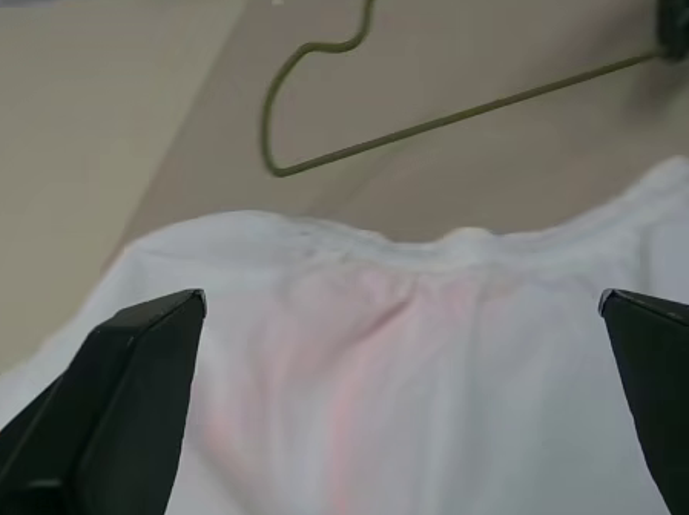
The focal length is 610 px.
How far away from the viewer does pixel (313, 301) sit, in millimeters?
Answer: 286 millimeters.
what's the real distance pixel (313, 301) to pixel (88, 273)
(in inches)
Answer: 6.2 inches.
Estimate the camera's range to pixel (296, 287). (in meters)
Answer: 0.292 meters.
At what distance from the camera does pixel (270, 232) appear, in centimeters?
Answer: 30.2 centimeters.
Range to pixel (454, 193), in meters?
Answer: 0.345 meters.
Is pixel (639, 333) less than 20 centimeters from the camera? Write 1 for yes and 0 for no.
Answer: 1
